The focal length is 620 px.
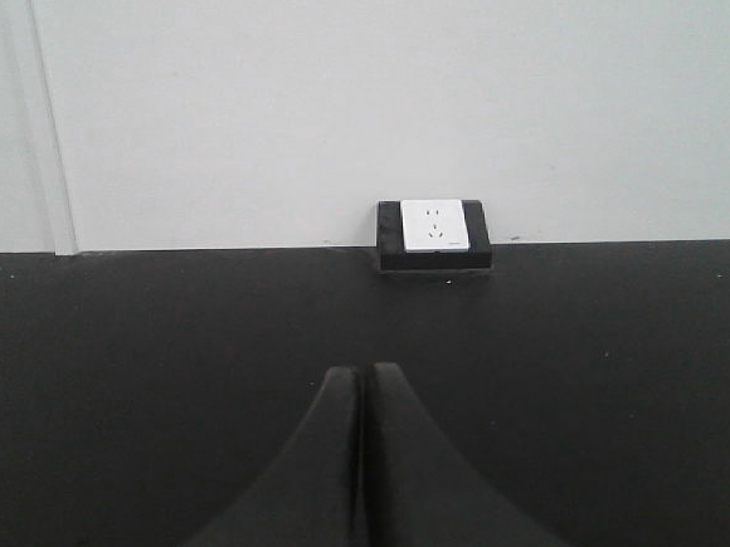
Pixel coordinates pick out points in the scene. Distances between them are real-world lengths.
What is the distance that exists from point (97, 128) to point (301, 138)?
262mm

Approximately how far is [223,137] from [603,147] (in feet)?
1.667

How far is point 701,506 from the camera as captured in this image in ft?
1.434

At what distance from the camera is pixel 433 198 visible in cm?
84.7

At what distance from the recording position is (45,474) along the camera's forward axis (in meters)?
0.464

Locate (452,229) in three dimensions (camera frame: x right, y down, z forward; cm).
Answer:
(11.3, -5.7, 79.8)

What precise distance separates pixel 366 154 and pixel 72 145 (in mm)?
383

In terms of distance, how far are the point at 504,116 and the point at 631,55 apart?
173mm

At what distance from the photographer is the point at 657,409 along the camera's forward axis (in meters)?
0.537

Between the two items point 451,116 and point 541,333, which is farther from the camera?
point 451,116

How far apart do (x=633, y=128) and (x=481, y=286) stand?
31.9 centimetres

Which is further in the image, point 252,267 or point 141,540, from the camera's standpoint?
point 252,267

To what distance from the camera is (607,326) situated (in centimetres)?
66.9

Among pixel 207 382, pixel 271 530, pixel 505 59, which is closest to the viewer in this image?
pixel 271 530

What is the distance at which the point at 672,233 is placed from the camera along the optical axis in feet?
2.945

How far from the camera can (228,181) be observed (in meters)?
0.817

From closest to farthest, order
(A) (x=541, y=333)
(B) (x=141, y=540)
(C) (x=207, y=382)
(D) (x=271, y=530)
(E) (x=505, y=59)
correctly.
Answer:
1. (D) (x=271, y=530)
2. (B) (x=141, y=540)
3. (C) (x=207, y=382)
4. (A) (x=541, y=333)
5. (E) (x=505, y=59)

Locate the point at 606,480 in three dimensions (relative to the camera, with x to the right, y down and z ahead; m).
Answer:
(0.175, 0.151, 0.460)

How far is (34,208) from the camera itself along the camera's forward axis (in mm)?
834

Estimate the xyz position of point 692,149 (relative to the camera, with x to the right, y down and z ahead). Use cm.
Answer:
(44.8, -17.1, 84.9)

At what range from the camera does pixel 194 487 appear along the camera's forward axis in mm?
454

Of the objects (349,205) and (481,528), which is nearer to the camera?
(481,528)

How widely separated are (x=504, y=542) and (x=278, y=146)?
77.3 cm
